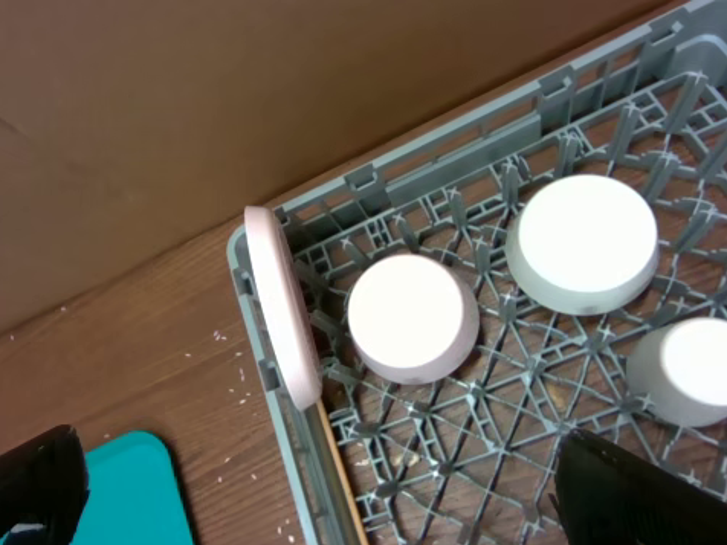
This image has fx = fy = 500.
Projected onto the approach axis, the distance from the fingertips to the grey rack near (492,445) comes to 10.3 inches.
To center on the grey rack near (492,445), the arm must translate right.
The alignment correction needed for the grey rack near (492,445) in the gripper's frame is 5.9 inches right and 9.7 inches down.
